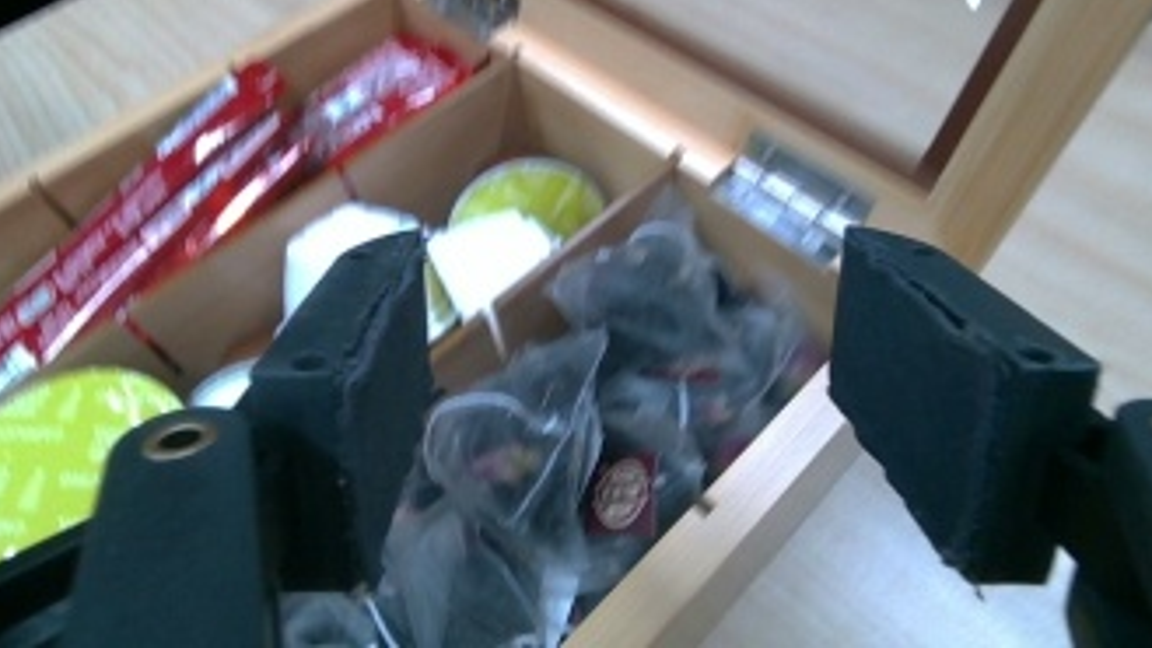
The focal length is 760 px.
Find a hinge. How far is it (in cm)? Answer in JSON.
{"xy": [775, 187], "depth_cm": 20.4}
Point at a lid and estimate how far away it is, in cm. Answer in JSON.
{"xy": [926, 54], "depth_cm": 18.8}
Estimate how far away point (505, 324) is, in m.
0.19
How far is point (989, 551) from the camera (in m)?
0.07
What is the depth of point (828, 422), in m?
0.16
